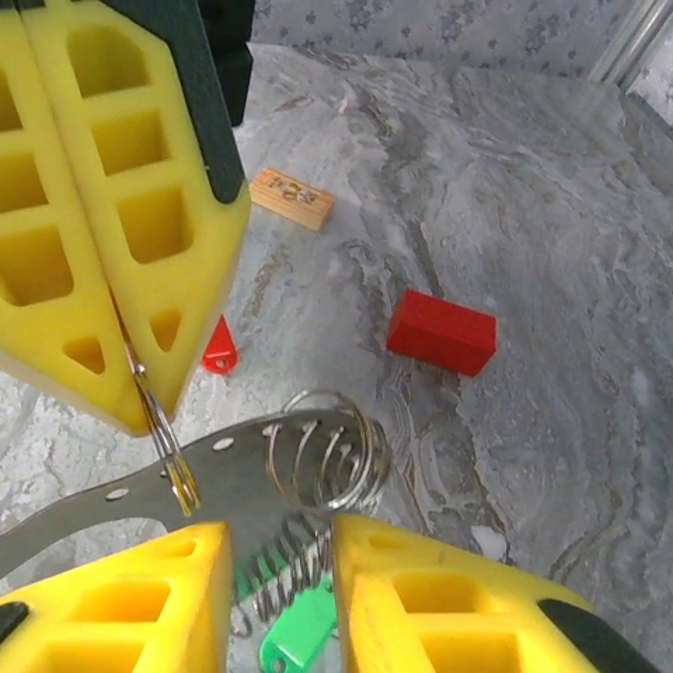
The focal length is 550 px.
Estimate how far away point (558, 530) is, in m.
0.294
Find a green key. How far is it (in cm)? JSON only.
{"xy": [295, 642], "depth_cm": 23.5}
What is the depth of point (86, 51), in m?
0.082
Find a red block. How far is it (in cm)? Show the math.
Location: (442, 332)
Edge pixels: (392, 316), (495, 351)
Apparent size = sqrt((495 - 392)**2 + (351 - 316)**2) = 109 px
Real size ~ 6.4 cm
Distance from the camera = focal length * real size / apparent size = 550 * 6.4 / 109 = 32.3 cm
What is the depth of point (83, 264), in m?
0.079
